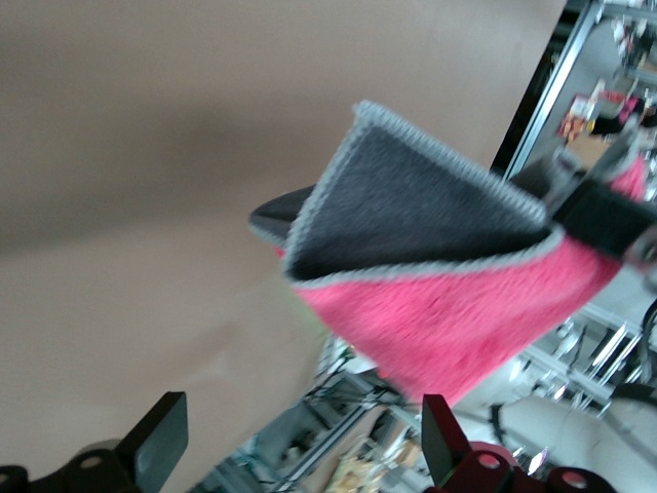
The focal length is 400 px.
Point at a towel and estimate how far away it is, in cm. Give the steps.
Position in the image: (436, 266)
Edge pixels: (348, 341), (493, 175)
Apparent size = sqrt((493 - 348)^2 + (341 - 175)^2) = 220 px
Physical size: about 11.4 cm
Distance = focal length * physical size / apparent size = 400 * 11.4 / 220 = 20.7 cm
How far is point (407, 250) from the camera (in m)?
0.203
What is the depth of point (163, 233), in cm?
42.2
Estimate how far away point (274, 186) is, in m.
0.511
